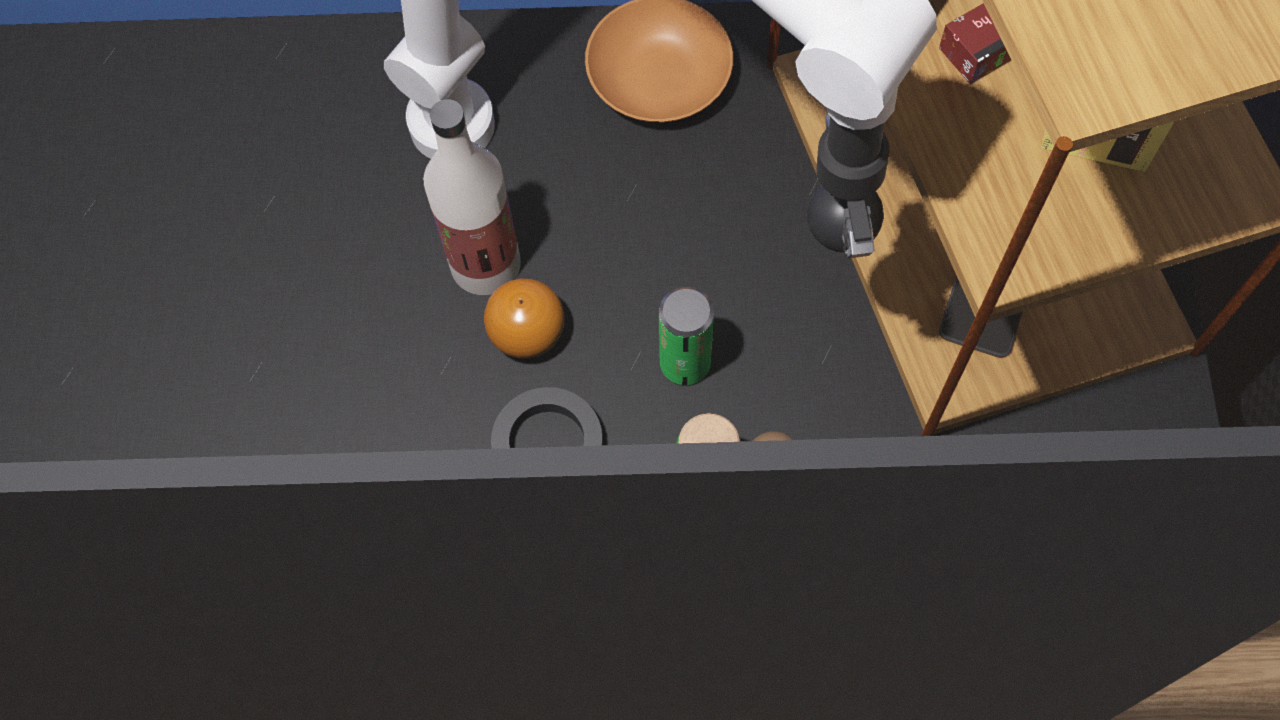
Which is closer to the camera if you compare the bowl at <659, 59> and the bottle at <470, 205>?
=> bottle
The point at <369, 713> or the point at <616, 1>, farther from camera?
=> point at <616, 1>
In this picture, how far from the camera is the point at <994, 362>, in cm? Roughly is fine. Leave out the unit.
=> 153
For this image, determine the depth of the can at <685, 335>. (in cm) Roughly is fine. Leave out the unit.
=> 143
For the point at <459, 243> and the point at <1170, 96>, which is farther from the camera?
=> point at <459, 243>
